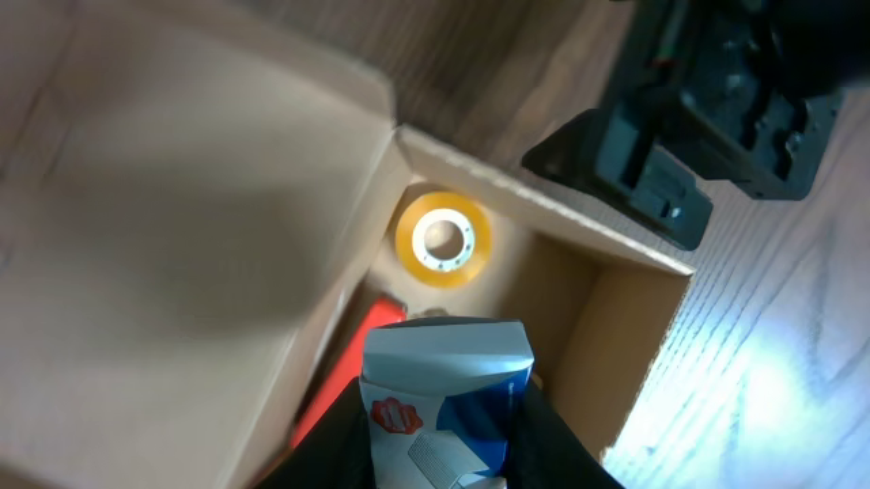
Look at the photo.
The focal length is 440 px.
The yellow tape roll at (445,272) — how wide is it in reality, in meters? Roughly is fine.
The yellow tape roll at (445,272): about 0.05 m.
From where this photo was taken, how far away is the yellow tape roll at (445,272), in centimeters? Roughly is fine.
It's roughly 26 cm from the lens.
